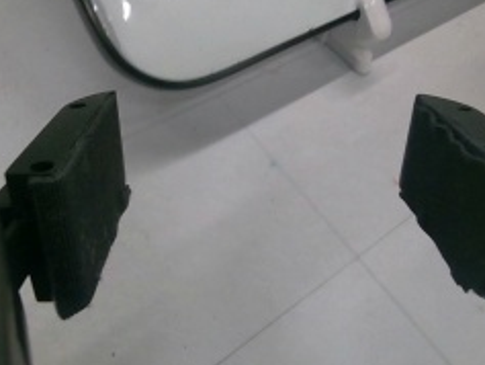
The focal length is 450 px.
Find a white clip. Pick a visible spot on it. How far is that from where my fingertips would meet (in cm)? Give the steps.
Where the fingertips would meet: at (257, 147), depth ≈ 10.8 cm
White clip: at (353, 37), depth ≈ 21.0 cm
Forward = object depth - fingertip depth = 21.0 - 10.8 = 10.2 cm
Right of the fingertips ≈ 5.0 cm
Down from the fingertips ≈ -5.6 cm
Distance = √(forward² + right² + down²) = √(10.2² + 5.0² + (-5.6)²) = 12.7 cm
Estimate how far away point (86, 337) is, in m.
0.140
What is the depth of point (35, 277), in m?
0.081
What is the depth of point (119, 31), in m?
0.150
